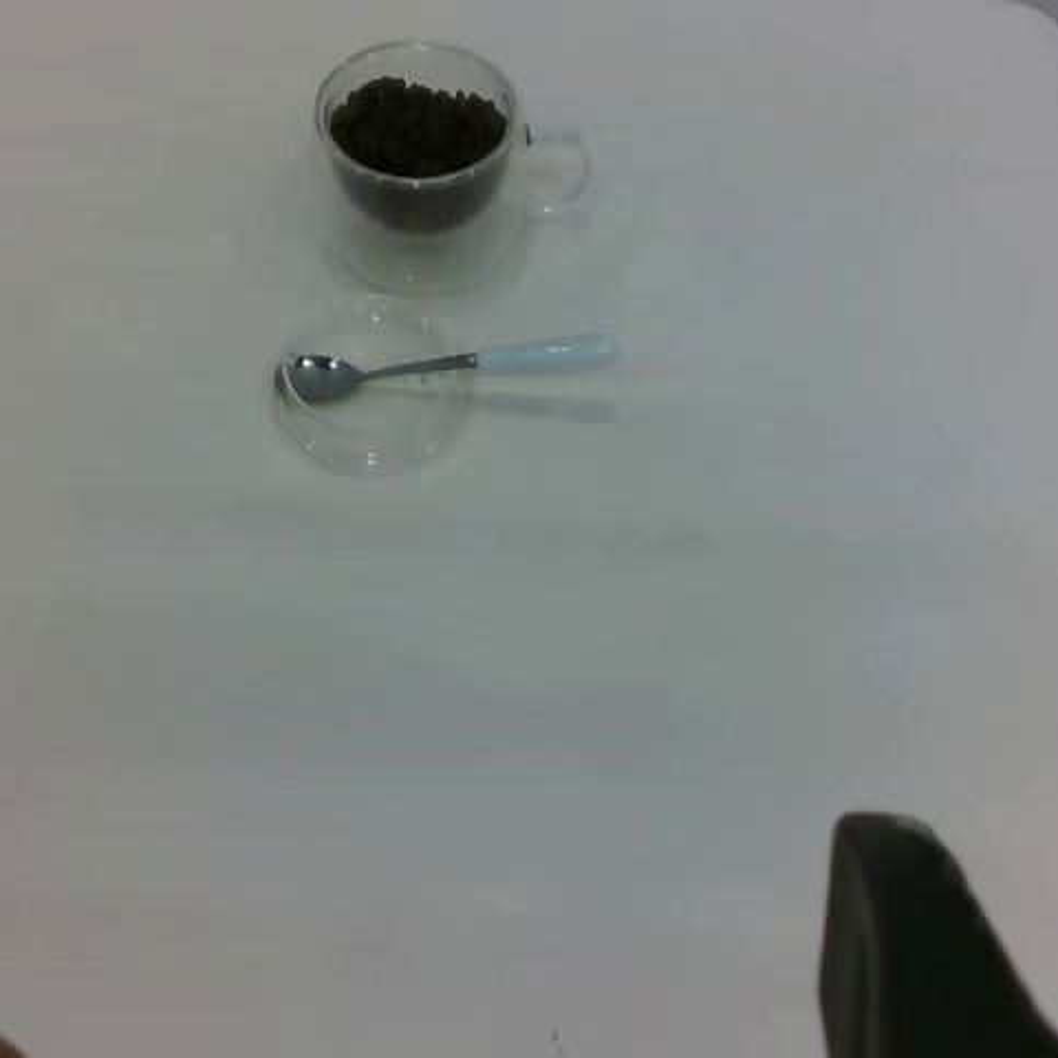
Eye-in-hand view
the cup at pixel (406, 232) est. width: 11.2 centimeters
